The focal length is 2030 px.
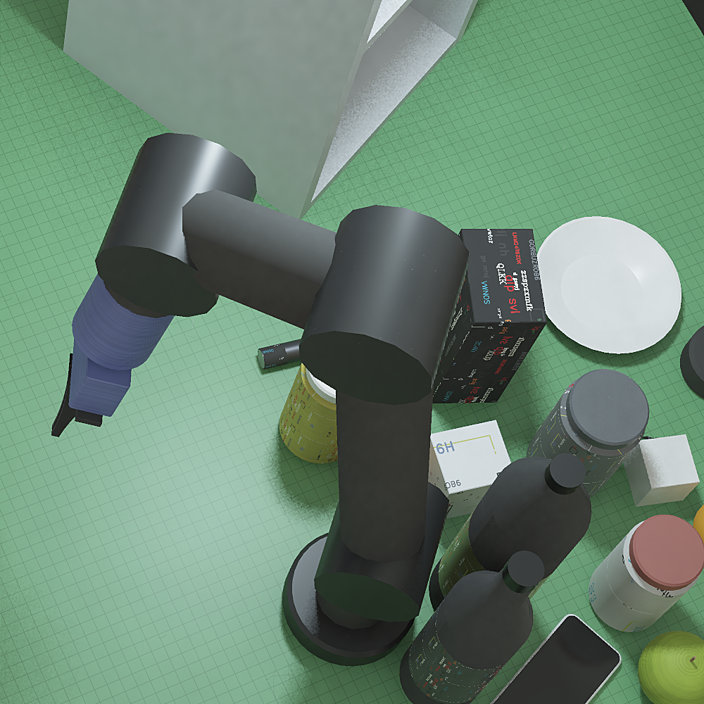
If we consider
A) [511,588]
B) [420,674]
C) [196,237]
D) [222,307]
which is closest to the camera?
[196,237]

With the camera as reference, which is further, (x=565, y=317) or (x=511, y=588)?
(x=565, y=317)

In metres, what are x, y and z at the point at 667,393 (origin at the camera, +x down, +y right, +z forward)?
(0.042, 0.318, 2.044)

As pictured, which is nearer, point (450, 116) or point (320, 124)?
point (320, 124)

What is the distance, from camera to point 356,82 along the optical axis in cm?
211.1

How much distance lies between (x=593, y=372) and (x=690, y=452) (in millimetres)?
159

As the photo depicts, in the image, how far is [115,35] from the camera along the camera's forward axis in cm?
199.4

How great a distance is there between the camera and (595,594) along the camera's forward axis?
6.260ft

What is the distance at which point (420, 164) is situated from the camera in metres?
2.104

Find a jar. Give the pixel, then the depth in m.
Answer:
(595, 424), 1.849 m

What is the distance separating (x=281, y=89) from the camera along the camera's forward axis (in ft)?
6.182

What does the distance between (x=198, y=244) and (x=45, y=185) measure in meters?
0.603

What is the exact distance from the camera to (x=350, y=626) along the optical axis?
6.007 feet

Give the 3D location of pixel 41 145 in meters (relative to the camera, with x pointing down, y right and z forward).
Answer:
(-0.207, -0.311, 2.028)

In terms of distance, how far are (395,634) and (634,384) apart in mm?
320

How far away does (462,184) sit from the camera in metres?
2.104

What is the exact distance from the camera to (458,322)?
1878 mm

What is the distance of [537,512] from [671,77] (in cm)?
72.6

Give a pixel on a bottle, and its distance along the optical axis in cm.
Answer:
[472,633], 167.8 cm
